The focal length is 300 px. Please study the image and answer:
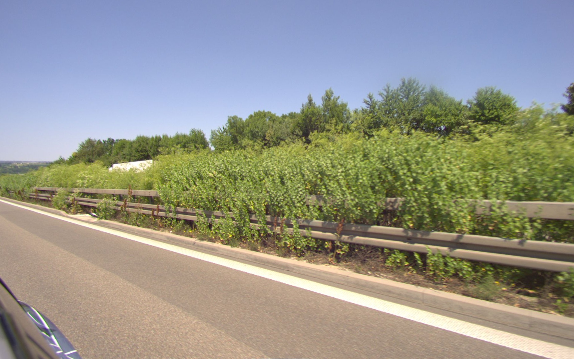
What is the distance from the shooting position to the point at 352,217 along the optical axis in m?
4.73

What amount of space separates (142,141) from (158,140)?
6.08 m

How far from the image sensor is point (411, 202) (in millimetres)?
4294

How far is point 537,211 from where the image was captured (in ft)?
11.2

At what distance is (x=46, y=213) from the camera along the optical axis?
618 inches

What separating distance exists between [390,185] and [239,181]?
3409 millimetres

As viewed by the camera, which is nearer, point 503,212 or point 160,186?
point 503,212

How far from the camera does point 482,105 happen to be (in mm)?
24977

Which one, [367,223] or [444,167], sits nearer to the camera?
[444,167]

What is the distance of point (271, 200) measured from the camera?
614 cm

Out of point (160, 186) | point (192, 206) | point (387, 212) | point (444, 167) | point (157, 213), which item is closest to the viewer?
point (444, 167)

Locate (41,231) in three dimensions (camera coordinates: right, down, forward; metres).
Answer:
(-7.75, 1.66, 9.60)

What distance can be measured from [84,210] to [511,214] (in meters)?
17.2

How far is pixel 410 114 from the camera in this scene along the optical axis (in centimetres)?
3129

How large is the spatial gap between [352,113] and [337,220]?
2.44 metres

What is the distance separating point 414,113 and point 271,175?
28807mm

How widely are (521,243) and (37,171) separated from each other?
31.9 meters

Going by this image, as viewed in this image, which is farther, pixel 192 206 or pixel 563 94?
pixel 563 94

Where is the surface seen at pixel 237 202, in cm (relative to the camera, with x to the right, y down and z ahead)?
(-97, 51, 645)

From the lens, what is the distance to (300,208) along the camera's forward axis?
5372mm

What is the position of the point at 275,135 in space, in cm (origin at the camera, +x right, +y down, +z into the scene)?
(-97, -583, 4136)

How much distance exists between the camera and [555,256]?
3.19 m

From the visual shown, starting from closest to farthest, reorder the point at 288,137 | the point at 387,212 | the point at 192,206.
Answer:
the point at 387,212, the point at 192,206, the point at 288,137
